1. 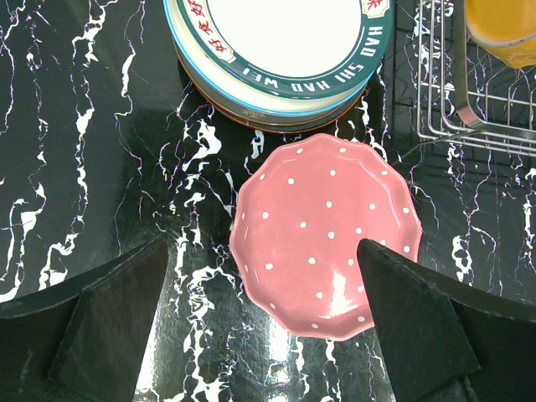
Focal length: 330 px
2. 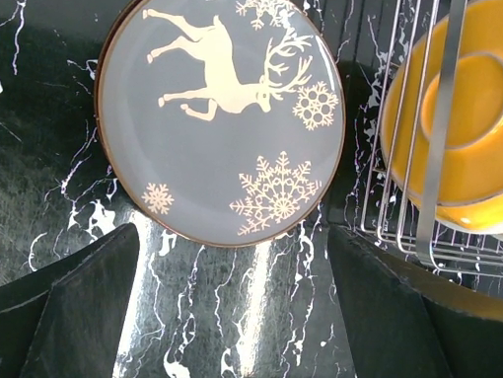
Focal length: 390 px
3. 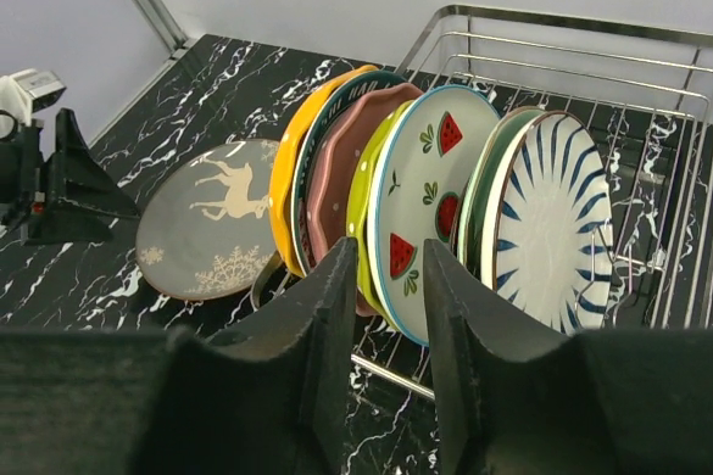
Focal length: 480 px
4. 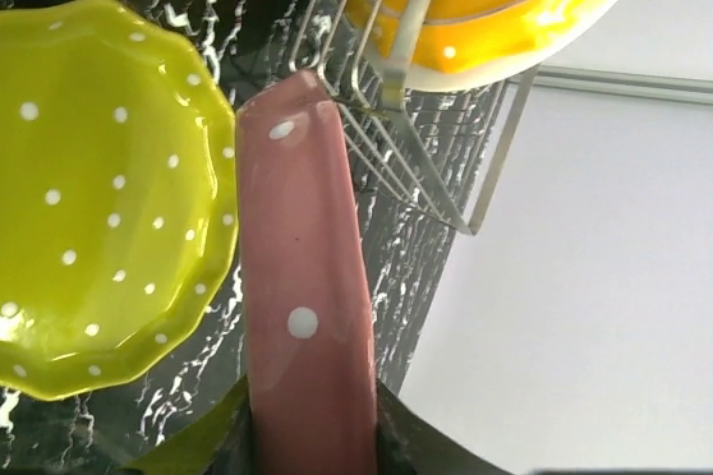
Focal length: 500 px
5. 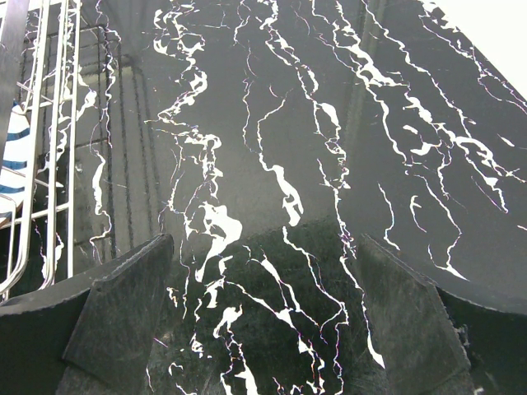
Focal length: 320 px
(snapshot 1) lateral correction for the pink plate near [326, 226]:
right
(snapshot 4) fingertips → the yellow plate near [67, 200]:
16.9 cm
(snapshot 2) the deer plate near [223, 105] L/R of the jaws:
left
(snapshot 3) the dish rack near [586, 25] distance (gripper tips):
43.7 cm
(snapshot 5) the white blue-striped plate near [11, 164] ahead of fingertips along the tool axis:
9.6 cm
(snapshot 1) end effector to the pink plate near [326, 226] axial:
11.3 cm
